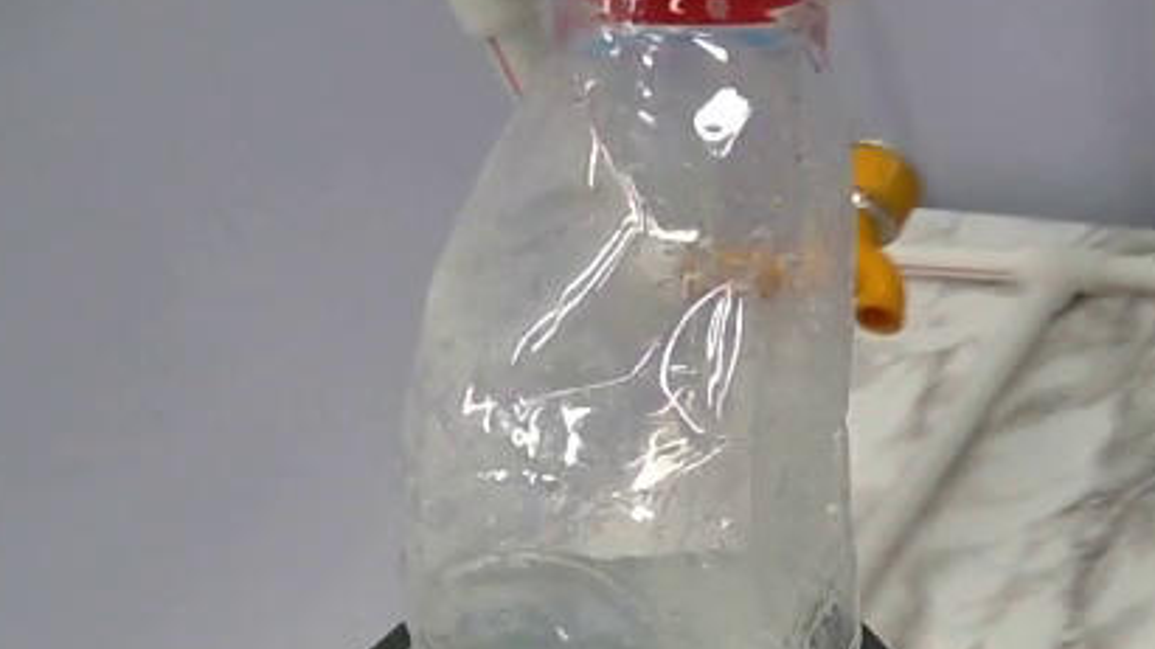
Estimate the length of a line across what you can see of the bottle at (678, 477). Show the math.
Real size ~ 4.3 cm
Edge pixels: (408, 477), (847, 477)
Size in pixels = 847 - 408 = 439 px
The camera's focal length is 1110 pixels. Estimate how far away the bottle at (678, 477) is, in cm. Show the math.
Depth = focal length * real size / size in pixels = 1110 * 4.3 / 439 = 10.9 cm
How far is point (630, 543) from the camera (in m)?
0.100
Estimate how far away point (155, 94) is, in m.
0.599
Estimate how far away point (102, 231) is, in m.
0.598
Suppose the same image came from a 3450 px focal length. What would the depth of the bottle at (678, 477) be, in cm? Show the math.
Depth = focal length * real size / size in pixels = 3450 * 4.3 / 439 = 33.8 cm
